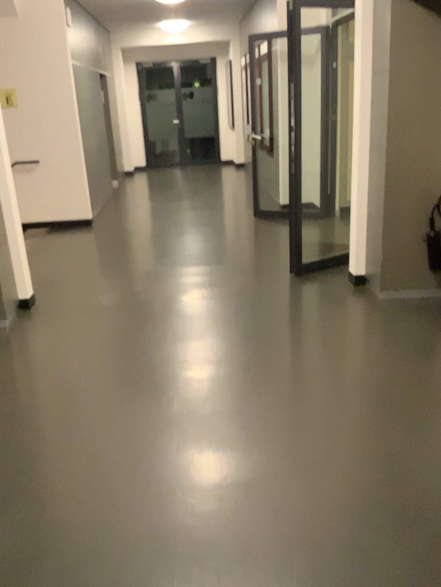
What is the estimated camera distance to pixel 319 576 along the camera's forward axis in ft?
6.37

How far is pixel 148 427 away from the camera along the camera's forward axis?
2.88 meters

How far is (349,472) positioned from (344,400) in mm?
625

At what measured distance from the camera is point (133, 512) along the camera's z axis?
229 cm

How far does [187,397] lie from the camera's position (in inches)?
125

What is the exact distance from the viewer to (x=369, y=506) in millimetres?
2259

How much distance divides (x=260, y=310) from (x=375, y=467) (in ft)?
6.49

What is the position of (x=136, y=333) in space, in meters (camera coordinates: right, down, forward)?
(-0.57, 0.27, 4.08)

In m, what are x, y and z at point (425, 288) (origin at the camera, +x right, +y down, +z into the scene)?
(1.52, -0.04, 4.52)

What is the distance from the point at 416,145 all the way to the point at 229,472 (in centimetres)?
279

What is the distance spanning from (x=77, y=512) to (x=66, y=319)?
2.27m

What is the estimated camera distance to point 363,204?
4.58 m

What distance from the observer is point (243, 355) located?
3.63 metres

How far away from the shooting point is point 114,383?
3.37 metres

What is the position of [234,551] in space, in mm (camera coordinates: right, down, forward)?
(50, 898, 2067)

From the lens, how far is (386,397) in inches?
120

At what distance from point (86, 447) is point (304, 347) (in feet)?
5.03

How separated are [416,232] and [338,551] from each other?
2899 millimetres
